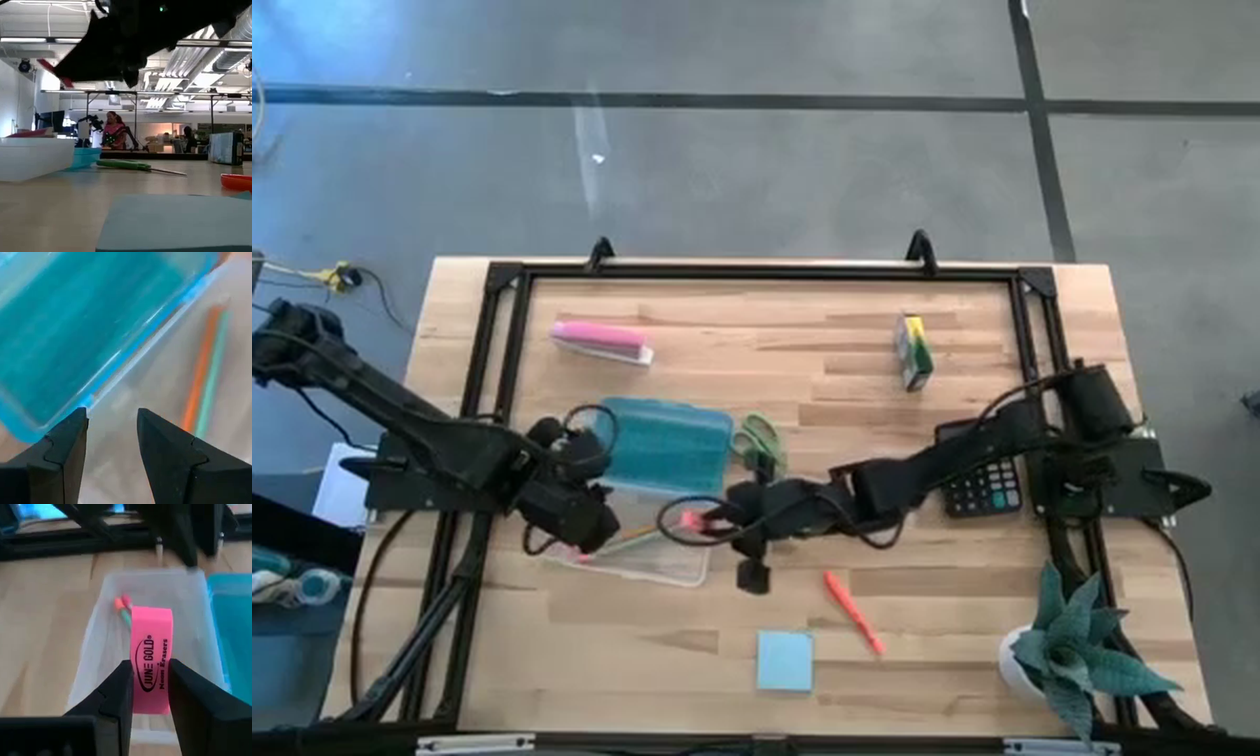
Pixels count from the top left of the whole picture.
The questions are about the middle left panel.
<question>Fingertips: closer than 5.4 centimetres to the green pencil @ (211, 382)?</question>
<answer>No.</answer>
